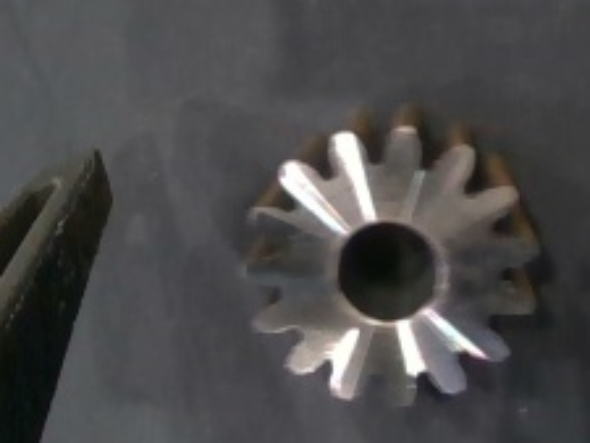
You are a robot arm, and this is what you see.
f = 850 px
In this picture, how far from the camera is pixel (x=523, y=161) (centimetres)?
About 13.5 centimetres from the camera.
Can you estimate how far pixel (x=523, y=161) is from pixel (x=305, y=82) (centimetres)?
Around 3.7 centimetres, point to point.
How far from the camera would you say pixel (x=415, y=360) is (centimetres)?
Roughly 12.1 centimetres from the viewpoint.
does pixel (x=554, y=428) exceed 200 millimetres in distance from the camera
no
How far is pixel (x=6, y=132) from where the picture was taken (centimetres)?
It's about 14.6 centimetres away.
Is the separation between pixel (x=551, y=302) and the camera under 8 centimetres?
no
